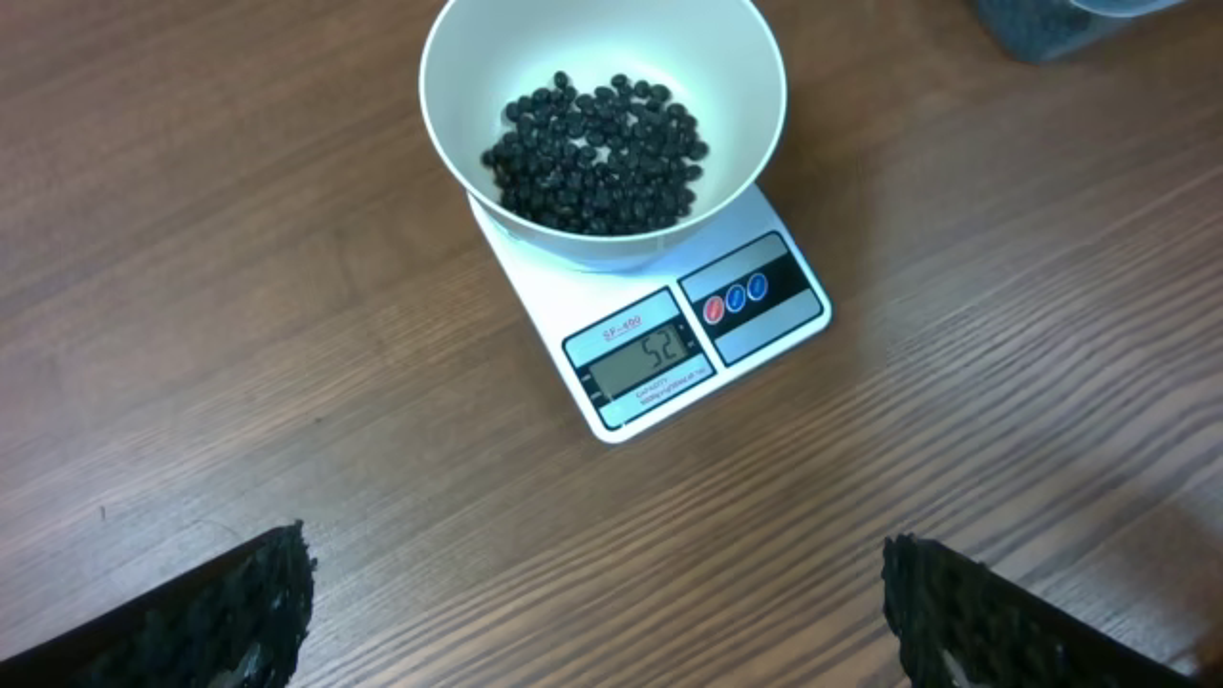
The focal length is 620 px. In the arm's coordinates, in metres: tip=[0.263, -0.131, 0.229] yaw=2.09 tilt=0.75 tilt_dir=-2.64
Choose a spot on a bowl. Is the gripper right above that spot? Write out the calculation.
Bowl: pixel (694, 46)
Where the gripper would land: (602, 540)
Gap right in the picture ≈ 0.046 m
Gap up in the picture ≈ 0.255 m
Picture right, in the arm's axes = (cos(yaw), sin(yaw)) = (cos(2.09), sin(2.09)) = (-0.496, 0.868)
Picture up, in the arm's axes = (-sin(yaw), cos(yaw)) = (-0.868, -0.496)
Move = gap right · picture right + gap up · picture up = 0.046 · (-0.496, 0.868) + 0.255 · (-0.868, -0.496) = (-0.244, -0.087) m
Goal = tip + move = (0.263, -0.131) + (-0.244, -0.087) = (0.019, -0.218) m
Distance to move = √((-0.244)² + (-0.087)²) = 0.259 m
Lined up (within 0.02 m)? 0.259 ≥ 0.02, so no
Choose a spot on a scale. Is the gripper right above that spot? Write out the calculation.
Scale: pixel (660, 331)
Where the gripper would land: (602, 540)
Gap right in the picture ≈ 0.029 m
Gap up in the picture ≈ 0.108 m
Picture right, in the arm's axes = (cos(yaw), sin(yaw)) = (cos(2.09), sin(2.09)) = (-0.496, 0.868)
Picture up, in the arm's axes = (-sin(yaw), cos(yaw)) = (-0.868, -0.496)
Move = gap right · picture right + gap up · picture up = 0.029 · (-0.496, 0.868) + 0.108 · (-0.868, -0.496) = (-0.108, -0.028) m
Goal = tip + move = (0.263, -0.131) + (-0.108, -0.028) = (0.155, -0.159) m
Distance to move = √((-0.108)² + (-0.028)²) = 0.112 m
Lined up (within 0.02 m)? 0.112 ≥ 0.02, so no
